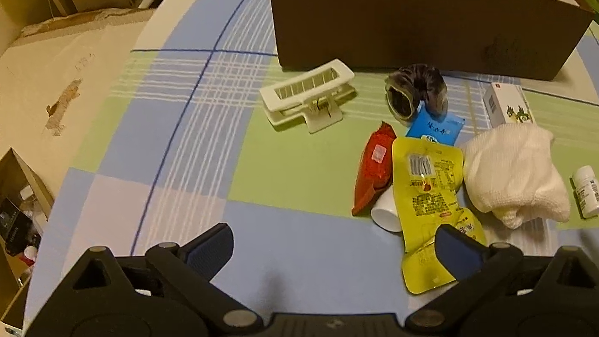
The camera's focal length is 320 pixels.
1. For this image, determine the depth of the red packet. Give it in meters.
0.226 meters.
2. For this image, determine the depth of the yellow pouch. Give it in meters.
0.226 meters.
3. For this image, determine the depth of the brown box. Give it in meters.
0.276 meters.
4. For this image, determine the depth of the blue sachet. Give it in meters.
0.291 meters.
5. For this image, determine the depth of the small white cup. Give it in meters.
0.225 meters.
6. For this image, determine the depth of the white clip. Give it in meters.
0.268 meters.
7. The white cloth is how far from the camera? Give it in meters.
About 0.206 meters.
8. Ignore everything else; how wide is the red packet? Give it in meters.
Approximately 0.024 meters.
